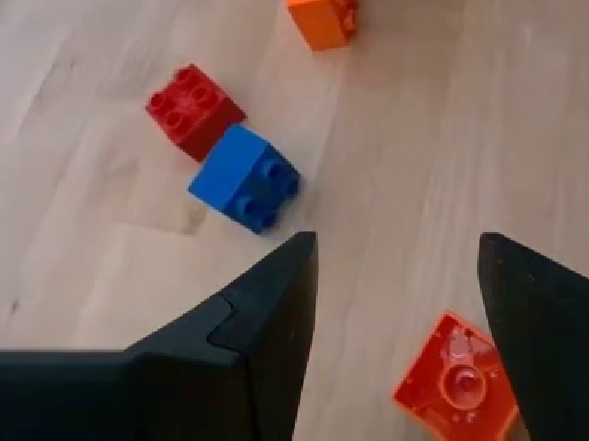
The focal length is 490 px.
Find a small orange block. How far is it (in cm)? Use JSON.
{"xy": [454, 394], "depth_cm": 13.7}
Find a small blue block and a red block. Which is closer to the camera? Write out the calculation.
Small blue block: at (245, 182), depth ~ 17.7 cm
Red block: at (191, 108), depth ~ 21.4 cm
Compare the depths: 17.7 < 21.4
Closer: small blue block
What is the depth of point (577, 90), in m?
0.18
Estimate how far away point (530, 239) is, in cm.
16.8
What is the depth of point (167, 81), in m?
0.25
